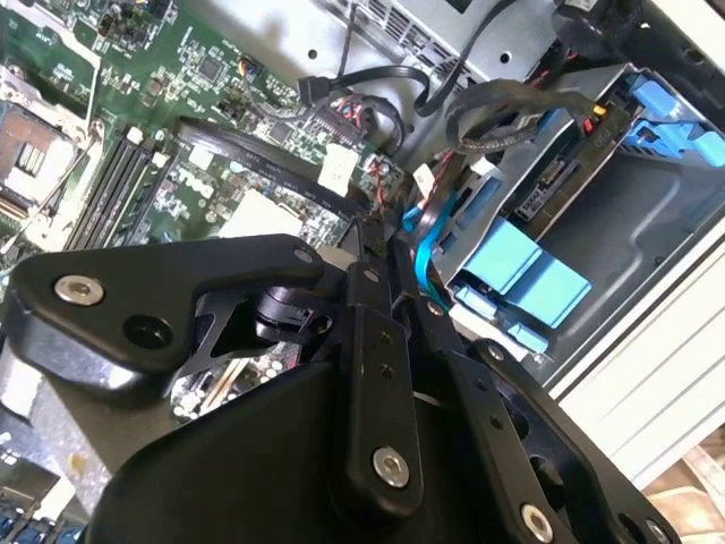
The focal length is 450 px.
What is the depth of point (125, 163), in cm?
29.5
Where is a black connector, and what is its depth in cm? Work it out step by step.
Pixel: (315, 90)
Opposite edges: (299, 92), (331, 88)
Size in pixels = sqrt((331 - 299)^2 + (92 - 88)^2) = 32 px
Real size: about 1.9 cm
Depth = focal length * real size / size in pixels = 450 * 1.9 / 32 = 26.7 cm
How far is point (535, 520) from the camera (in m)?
0.064
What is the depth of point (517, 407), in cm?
10.4
